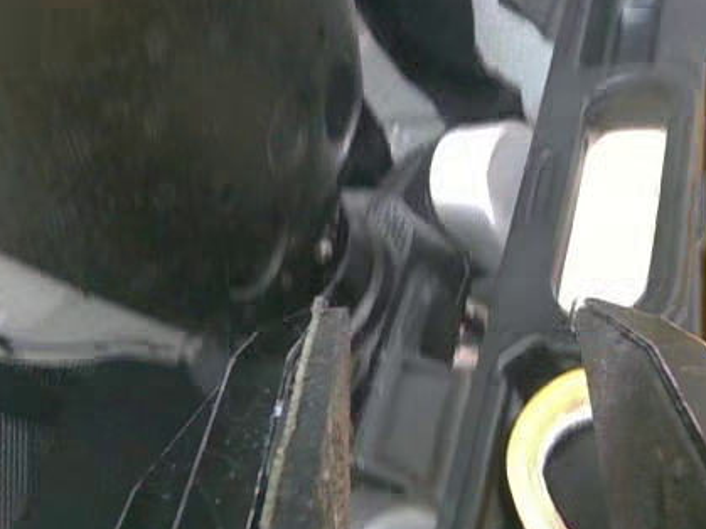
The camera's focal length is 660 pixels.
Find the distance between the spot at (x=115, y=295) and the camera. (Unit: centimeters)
18.5 centimeters
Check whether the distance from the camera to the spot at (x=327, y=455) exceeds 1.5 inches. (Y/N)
Y
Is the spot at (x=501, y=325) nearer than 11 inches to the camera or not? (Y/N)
Y
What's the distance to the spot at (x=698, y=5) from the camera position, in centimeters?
21.8 centimeters
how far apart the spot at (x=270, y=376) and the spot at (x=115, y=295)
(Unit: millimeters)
121 millimeters
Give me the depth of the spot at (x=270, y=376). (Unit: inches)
3.0 inches
